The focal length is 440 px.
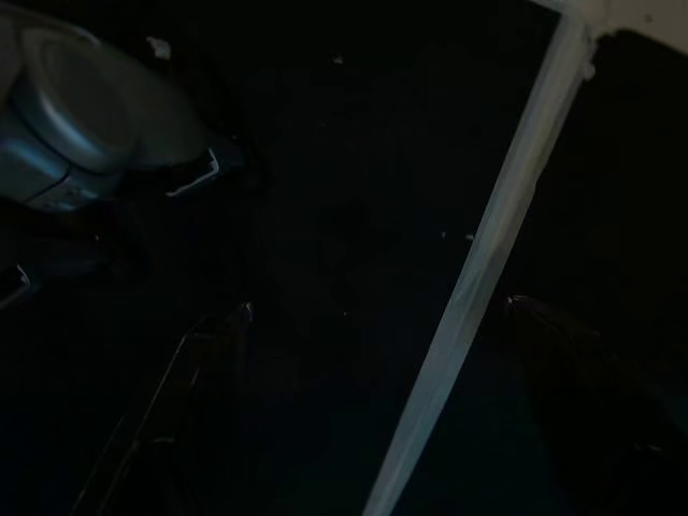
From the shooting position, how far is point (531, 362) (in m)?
0.093

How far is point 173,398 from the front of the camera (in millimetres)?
69

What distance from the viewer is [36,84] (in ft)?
0.695

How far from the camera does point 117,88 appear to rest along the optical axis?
0.857ft

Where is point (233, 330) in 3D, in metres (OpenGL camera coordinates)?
(-0.023, -0.016, -0.090)

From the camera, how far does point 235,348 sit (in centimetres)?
9.2

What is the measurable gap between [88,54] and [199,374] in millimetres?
252

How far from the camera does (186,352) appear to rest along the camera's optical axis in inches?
3.03

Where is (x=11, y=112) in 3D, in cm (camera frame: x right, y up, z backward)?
(-16.4, 7.0, -21.4)

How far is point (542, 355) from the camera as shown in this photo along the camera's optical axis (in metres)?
0.089

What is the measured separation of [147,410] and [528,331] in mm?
76

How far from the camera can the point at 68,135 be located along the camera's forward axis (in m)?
0.223

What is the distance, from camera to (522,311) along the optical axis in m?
0.098

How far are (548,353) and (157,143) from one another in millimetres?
286

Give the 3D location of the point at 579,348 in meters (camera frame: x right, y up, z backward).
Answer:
(0.043, -0.017, -0.079)

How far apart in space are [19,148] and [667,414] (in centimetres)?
27.3

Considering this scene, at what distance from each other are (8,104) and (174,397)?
0.216 meters
